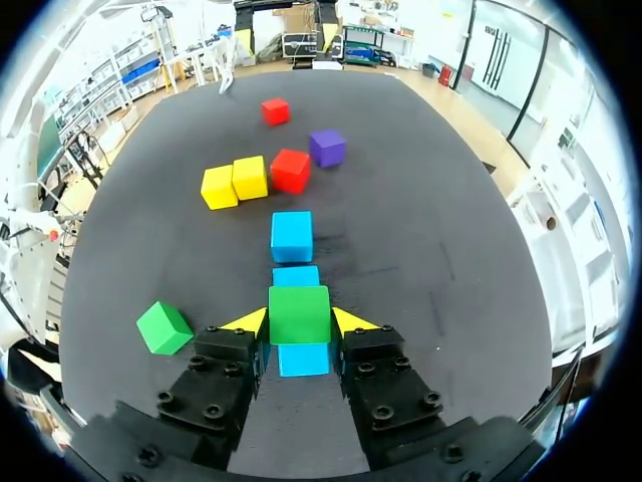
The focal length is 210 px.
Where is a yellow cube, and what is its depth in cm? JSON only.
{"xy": [217, 190], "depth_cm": 18.2}
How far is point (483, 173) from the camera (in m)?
0.245
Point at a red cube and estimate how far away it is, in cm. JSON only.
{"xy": [291, 170], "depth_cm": 19.0}
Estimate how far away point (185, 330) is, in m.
0.130
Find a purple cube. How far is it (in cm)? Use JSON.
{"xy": [326, 143], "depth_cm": 21.1}
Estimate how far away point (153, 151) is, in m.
0.267
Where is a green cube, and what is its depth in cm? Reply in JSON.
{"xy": [299, 308], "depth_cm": 9.5}
